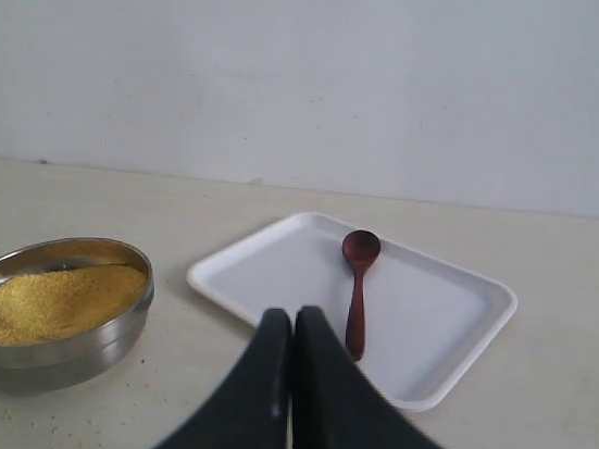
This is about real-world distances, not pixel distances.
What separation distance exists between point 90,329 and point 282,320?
285 millimetres

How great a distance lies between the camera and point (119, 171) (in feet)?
2.551

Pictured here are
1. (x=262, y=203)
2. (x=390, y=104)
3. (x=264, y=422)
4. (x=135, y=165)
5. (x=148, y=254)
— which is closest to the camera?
(x=264, y=422)

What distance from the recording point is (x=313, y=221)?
62.5 centimetres

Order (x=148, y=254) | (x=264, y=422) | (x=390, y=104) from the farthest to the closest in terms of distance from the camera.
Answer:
(x=390, y=104) → (x=148, y=254) → (x=264, y=422)

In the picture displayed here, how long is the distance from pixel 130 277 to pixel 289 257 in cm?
17.9

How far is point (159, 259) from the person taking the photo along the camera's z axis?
22.07 inches

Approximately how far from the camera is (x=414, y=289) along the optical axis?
20.22 inches

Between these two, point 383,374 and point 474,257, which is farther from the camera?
point 474,257

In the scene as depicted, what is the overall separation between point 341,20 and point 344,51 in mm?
35

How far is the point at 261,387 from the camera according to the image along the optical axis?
0.084 m

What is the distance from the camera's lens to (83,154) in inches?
30.80

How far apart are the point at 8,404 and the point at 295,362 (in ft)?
1.203

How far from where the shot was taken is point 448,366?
41.7 centimetres

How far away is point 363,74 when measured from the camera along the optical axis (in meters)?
0.625

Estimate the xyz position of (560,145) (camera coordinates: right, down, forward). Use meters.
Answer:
(0.296, -0.090, 0.611)

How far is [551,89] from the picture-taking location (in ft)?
1.915

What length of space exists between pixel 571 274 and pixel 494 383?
7.73 inches

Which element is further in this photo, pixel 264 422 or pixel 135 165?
pixel 135 165

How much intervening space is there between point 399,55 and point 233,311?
13.61 inches

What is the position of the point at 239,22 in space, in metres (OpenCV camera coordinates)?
(-0.071, -0.241, 0.631)

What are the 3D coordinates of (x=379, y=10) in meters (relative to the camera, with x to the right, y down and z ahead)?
(0.089, -0.236, 0.585)
